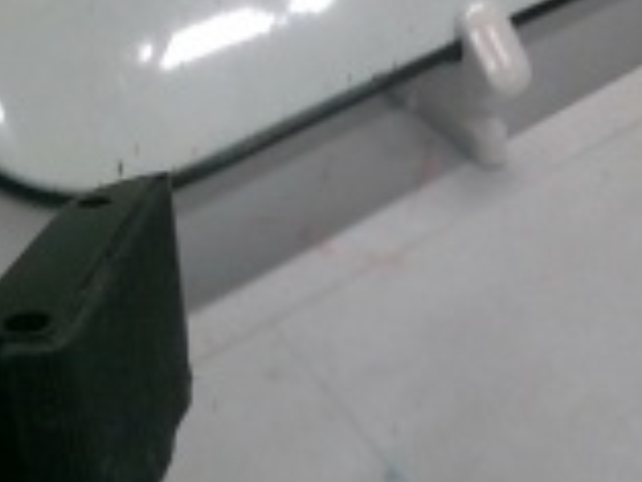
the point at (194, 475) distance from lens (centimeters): 16.3
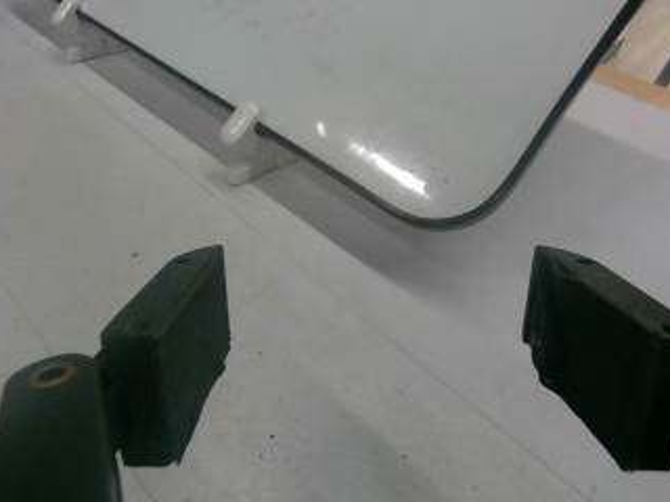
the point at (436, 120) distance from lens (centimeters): 18.1
